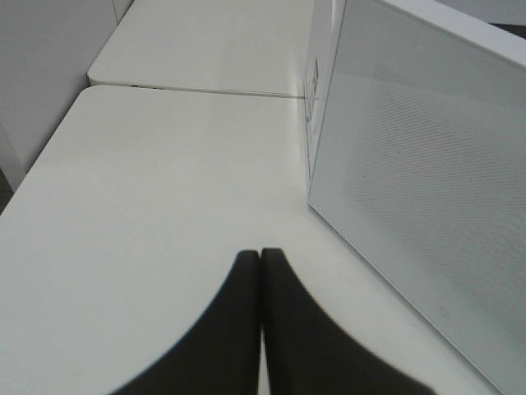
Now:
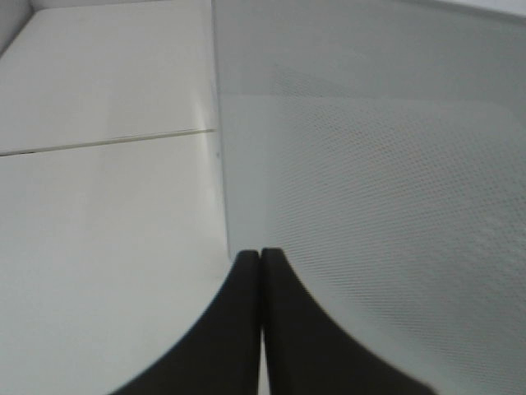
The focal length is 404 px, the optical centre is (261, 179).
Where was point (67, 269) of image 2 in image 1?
[187, 182]
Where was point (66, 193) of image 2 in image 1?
[186, 127]
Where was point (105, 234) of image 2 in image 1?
[214, 163]
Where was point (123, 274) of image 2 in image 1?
[226, 194]
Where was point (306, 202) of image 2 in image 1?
[379, 167]
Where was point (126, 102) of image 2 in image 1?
[235, 60]
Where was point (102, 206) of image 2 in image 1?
[213, 142]
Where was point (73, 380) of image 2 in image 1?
[191, 253]
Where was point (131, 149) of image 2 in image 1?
[236, 101]
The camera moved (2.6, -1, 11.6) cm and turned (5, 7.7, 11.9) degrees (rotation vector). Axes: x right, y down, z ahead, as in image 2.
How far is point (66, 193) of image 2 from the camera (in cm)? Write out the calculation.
Match in image 1: (186, 127)
Lens distortion: small
Without the rotation = (186, 127) rotated by (-5, -7.7, -11.9) degrees = (123, 184)
Shift in x = 123 − 66 = 57 px
Pixels from centre = 123 − 261 = -138 px
Depth = (focal length × move right − pixels from centre × move ahead) ÷ shift = (404 × 2.6 − (-138) × 11.6) ÷ 57 = (1050.4 − (-1600.8)) ÷ 57 = 2651.2 ÷ 57 = 46.5 cm
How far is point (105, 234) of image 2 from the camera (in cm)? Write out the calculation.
Match in image 1: (214, 163)
Lens distortion: small
Without the rotation = (214, 163) rotated by (-5, -7.7, -11.9) degrees = (159, 214)
Shift in x = 159 − 105 = 54 px
Pixels from centre = 159 − 261 = -102 px
Depth = (focal length × move right − pixels from centre × move ahead) ÷ shift = (404 × 2.6 − (-102) × 11.6) ÷ 54 = (1050.4 − (-1183.2)) ÷ 54 = 2233.6 ÷ 54 = 41.4 cm
